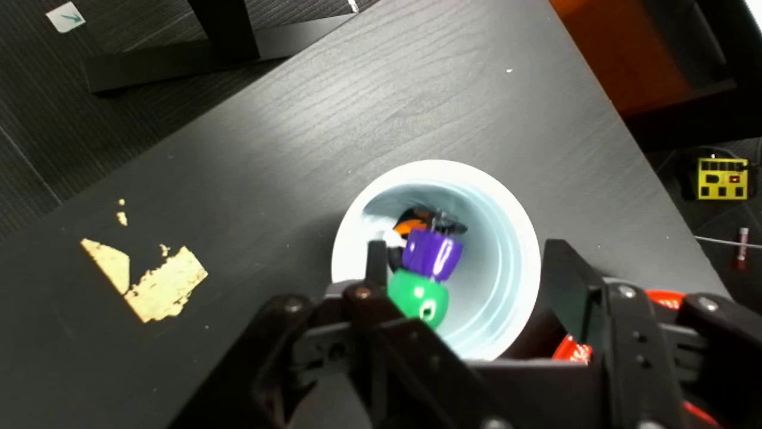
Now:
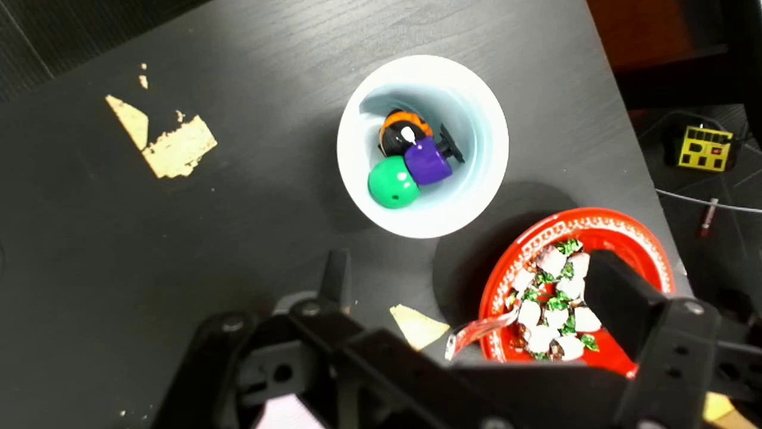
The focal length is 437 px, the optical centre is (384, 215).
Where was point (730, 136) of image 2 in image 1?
[745, 162]
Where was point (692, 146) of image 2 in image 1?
[708, 178]
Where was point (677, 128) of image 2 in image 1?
[689, 162]
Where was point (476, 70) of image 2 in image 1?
[483, 153]
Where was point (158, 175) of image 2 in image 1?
[144, 319]
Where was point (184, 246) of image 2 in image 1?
[178, 396]
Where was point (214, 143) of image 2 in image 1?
[204, 274]
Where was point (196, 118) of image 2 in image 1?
[183, 249]
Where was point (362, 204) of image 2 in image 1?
hidden
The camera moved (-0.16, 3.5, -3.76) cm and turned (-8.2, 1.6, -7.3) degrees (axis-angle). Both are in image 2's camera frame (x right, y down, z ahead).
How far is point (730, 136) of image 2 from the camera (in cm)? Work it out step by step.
Match in image 1: (745, 162)
Lens distortion: small
Without the rotation = (745, 162) rotated by (8.2, -1.6, 7.3) degrees = (740, 145)
Shift in x = 740 - 730 = 10 px
Pixels from centre = 740 - 384 = 356 px
Depth = (focal length · move right - pixels from centre · move ahead) / shift = (437 · (-0.16) - 356 · (-3.76)) / 10 = (-69.92 - (-1338.56)) / 10 = 1268.64 / 10 = 126.9 cm
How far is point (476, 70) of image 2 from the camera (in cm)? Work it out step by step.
Match in image 1: (483, 153)
Lens distortion: small
Without the rotation = (483, 153) rotated by (8.2, -1.6, 7.3) degrees = (484, 101)
Shift in y = 101 - 70 = 31 px
Pixels from centre = 101 - 215 = -114 px
Depth = (focal length · move down - pixels from centre · move ahead) / shift = (437 · 3.5 - (-114) · (-3.76)) / 31 = (1529.5 - 428.64) / 31 = 1100.86 / 31 = 35.5 cm
